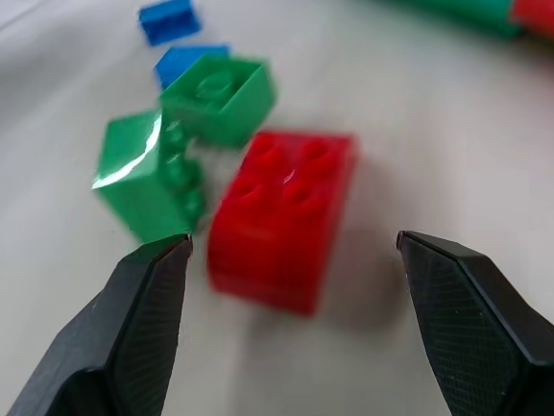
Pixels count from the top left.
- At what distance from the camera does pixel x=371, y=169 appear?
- Roughly 5.2 inches
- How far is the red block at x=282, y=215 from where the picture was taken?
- Roughly 3.9 inches
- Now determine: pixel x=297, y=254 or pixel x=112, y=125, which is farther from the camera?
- Pixel x=112, y=125
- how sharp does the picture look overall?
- a bit blurry
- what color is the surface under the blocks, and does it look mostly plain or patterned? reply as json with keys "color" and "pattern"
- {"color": "white", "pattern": "plain"}
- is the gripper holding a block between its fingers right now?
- no, the fingers are open and not gripping anything.
